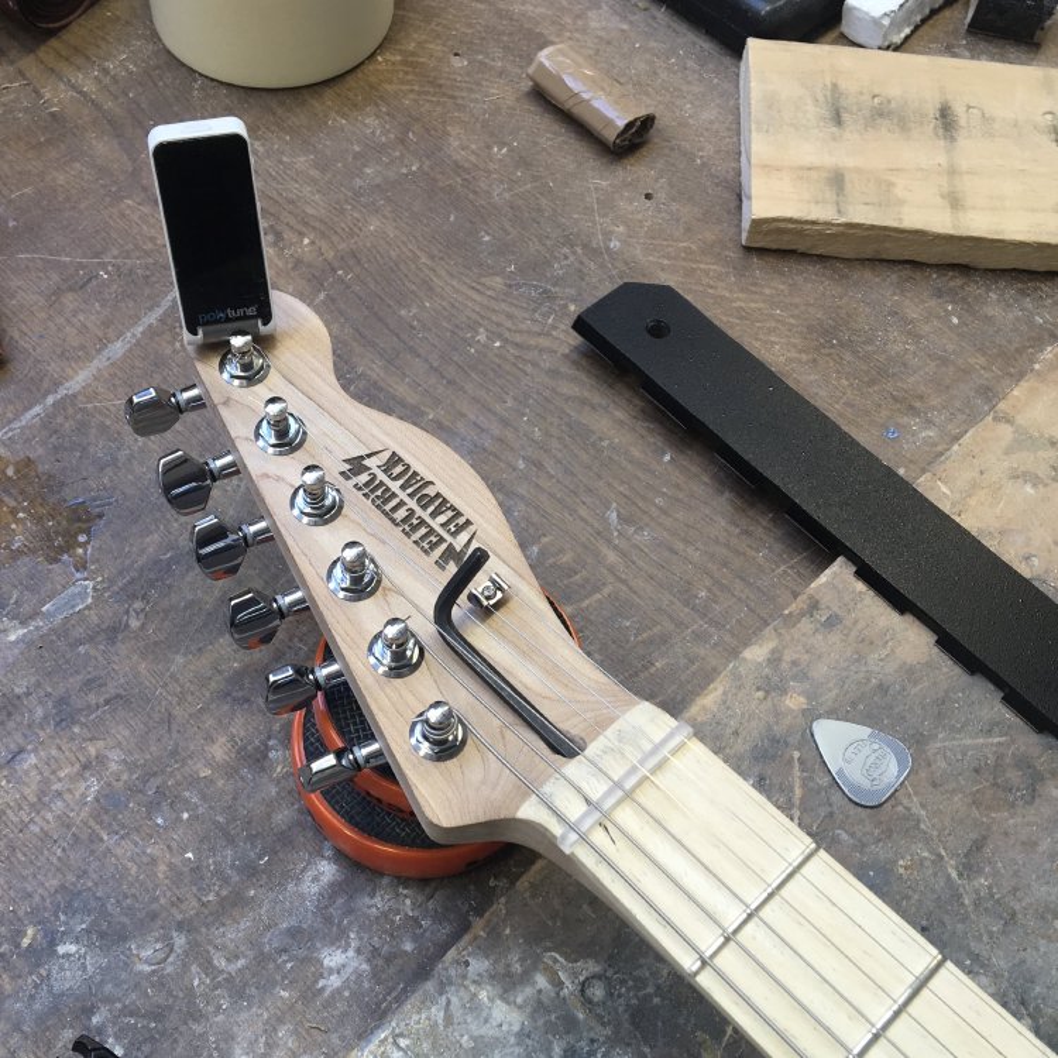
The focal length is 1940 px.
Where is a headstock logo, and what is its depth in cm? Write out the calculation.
Pixel: (412, 504)
Edges: (351, 456), (467, 552)
Span in pixels = sqrt((467 - 351)^2 + (552 - 456)^2) = 151 px
Actual span ≈ 4.0 cm
Depth = focal length * actual span / span in pixels = 1940 * 4.0 / 151 = 51.4 cm
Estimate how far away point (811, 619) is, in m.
0.561
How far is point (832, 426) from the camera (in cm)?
60.1
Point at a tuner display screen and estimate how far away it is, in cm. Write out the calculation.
Pixel: (213, 230)
Edges: (196, 138), (229, 323)
Span in pixels = sqrt((229 - 196)^2 + (323 - 138)^2) = 188 px
Actual span ≈ 4.8 cm
Depth = focal length * actual span / span in pixels = 1940 * 4.8 / 188 = 49.5 cm
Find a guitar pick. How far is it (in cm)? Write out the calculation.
Pixel: (862, 761)
Edges: (814, 722), (897, 787)
Span in pixels = sqrt((897 - 814)^2 + (787 - 722)^2) = 105 px
Actual span ≈ 2.9 cm
Depth = focal length * actual span / span in pixels = 1940 * 2.9 / 105 = 53.6 cm
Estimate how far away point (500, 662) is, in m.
0.492
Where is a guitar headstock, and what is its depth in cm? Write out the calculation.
Pixel: (392, 581)
Edges: (215, 349), (540, 785)
Span in pixels = sqrt((540 - 215)^2 + (785 - 349)^2) = 544 px
Actual span ≈ 14.1 cm
Depth = focal length * actual span / span in pixels = 1940 * 14.1 / 544 = 50.3 cm
